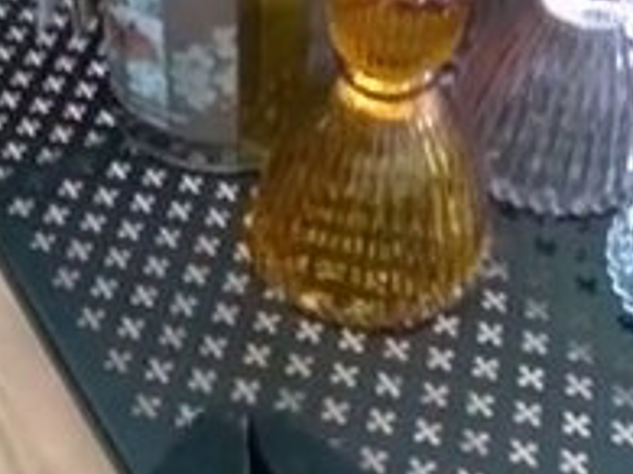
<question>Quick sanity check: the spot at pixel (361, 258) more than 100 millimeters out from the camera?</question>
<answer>Yep.</answer>
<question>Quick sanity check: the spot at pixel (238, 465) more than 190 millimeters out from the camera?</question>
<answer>Nope.</answer>
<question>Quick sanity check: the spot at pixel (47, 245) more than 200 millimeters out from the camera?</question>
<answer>Yep.</answer>
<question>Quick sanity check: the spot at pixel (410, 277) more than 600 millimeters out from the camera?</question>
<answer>Nope.</answer>
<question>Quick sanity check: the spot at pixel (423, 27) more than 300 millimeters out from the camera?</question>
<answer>Nope.</answer>
